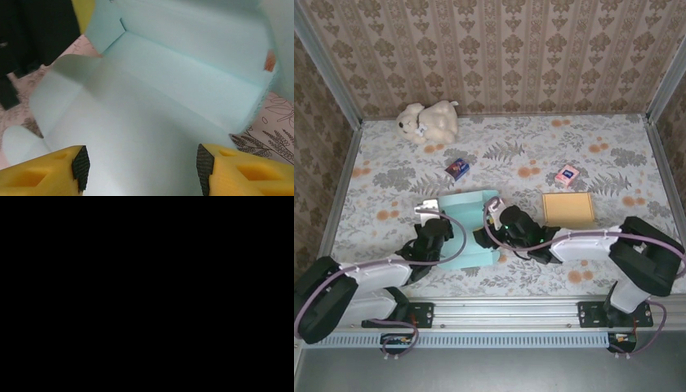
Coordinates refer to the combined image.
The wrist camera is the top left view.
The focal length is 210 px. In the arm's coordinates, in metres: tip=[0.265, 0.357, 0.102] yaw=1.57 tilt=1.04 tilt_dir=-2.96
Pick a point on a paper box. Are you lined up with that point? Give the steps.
Paper box: at (181, 65)
Where the gripper would land, going straight down: (172, 176)
Error right in the image: about 0.019 m
Error up in the image: about 0.092 m
Image right, in the arm's axes = (cos(yaw), sin(yaw)) = (cos(1.57), sin(1.57)) = (0.001, 1.000)
Image up, in the arm's axes = (-sin(yaw), cos(yaw)) = (-1.000, 0.001)
Move = error right * image right + error up * image up = 0.019 * (0.001, 1.000) + 0.092 * (-1.000, 0.001) = (-0.092, 0.019) m
Target = tip + move = (0.265, 0.357) + (-0.092, 0.019) = (0.173, 0.376) m
Distance to move = sqrt((-0.092)^2 + 0.019^2) = 0.094 m
Lined up (within 0.02 m)? 0.094 >= 0.02, so no
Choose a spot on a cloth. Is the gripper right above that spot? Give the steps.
Cloth: at (282, 129)
Where the gripper would land, going straight down: (172, 176)
Error right in the image: about 0.086 m
Error up in the image: about 0.029 m
Image right, in the arm's axes = (cos(yaw), sin(yaw)) = (cos(1.57), sin(1.57)) = (0.001, 1.000)
Image up, in the arm's axes = (-sin(yaw), cos(yaw)) = (-1.000, 0.001)
Move = error right * image right + error up * image up = 0.086 * (0.001, 1.000) + 0.029 * (-1.000, 0.001) = (-0.029, 0.086) m
Target = tip + move = (0.265, 0.357) + (-0.029, 0.086) = (0.236, 0.443) m
Distance to move = sqrt((-0.029)^2 + 0.086^2) = 0.091 m
Lined up (within 0.02 m)? 0.091 >= 0.02, so no
